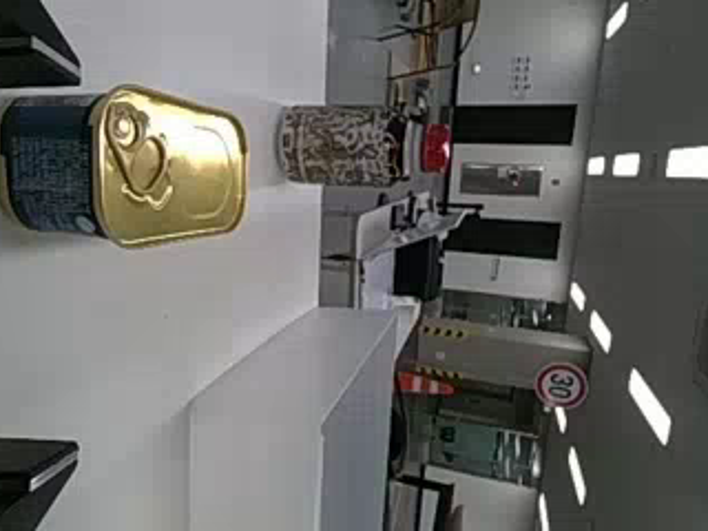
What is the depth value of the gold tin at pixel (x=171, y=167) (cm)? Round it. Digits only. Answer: 19
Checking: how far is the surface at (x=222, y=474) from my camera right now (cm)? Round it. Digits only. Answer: 30
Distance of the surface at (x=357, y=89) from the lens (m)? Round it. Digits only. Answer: 3.50
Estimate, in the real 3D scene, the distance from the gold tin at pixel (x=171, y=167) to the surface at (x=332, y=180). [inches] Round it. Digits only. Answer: 8
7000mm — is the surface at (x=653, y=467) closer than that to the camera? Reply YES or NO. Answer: YES
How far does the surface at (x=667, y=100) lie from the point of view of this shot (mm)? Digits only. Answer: 5119
